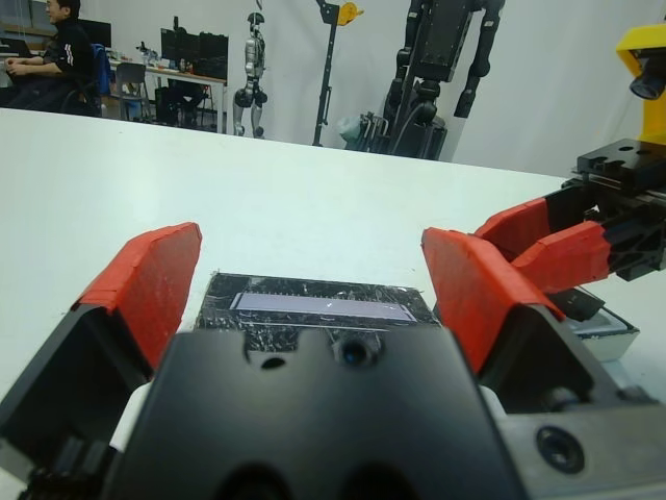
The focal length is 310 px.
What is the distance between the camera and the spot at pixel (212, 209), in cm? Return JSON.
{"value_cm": 28.7}
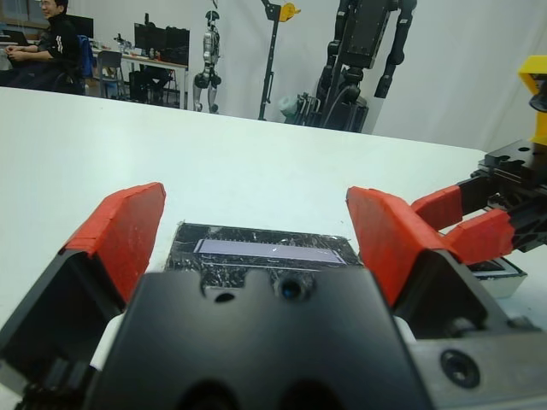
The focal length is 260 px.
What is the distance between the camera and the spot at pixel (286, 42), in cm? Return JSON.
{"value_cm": 196.1}
